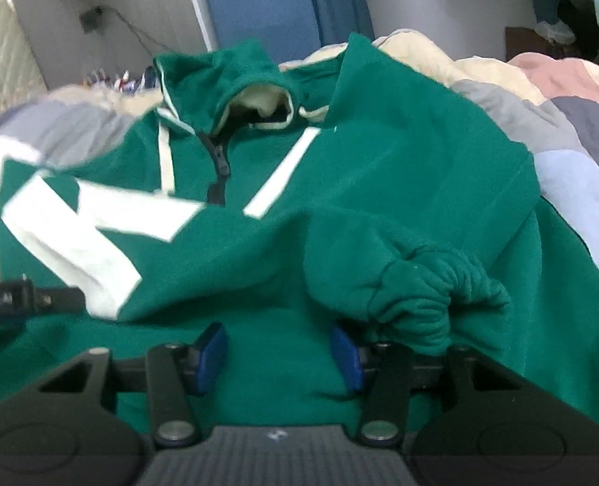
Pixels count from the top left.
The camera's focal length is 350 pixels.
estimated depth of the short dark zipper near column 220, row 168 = 34.0 cm
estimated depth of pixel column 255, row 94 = 34.4 cm
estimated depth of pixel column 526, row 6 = 146.2 cm
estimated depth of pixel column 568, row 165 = 22.0 cm
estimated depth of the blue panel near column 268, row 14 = 108.2 cm
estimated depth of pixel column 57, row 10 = 85.7 cm
